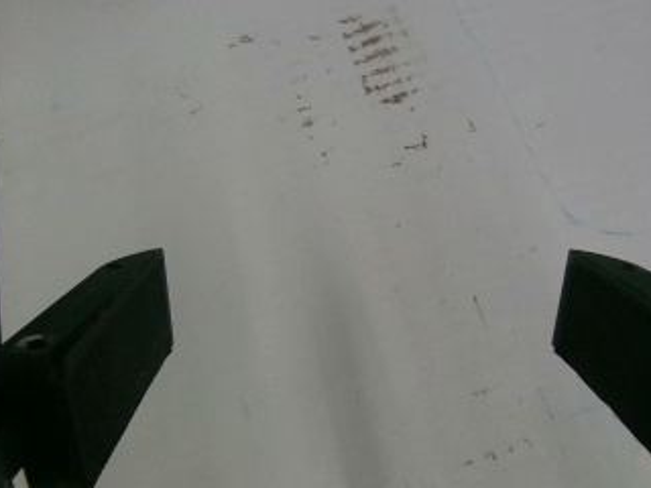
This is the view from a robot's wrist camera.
Q1. How far apart are the point at [33, 200] and the point at [243, 409] in real space, point to point?
A1. As the crow flies, the point at [33, 200] to the point at [243, 409] is 16.7cm.

Q2. What is the depth value of the point at [159, 206]?
A2. From where the picture was taken, the point at [159, 206] is about 24.5cm away.

Q3. Less than 14cm between the lens and the point at [33, 200]?
A3. No.

Q4. Could you tell me how far apart the point at [39, 45] and the point at [554, 397] really are?
A4. A straight line from the point at [39, 45] to the point at [554, 397] would be 36.4cm long.

Q5. What's the spatial distance between the point at [169, 25] and the point at [521, 212]?
A5. Measured point to point, the point at [169, 25] and the point at [521, 212] are 24.7cm apart.

Q6. Could you estimate how much farther the point at [39, 45] is from the camera than the point at [521, 212]?
A6. The offset in depth of the point at [39, 45] relative to the point at [521, 212] is 4.1cm.

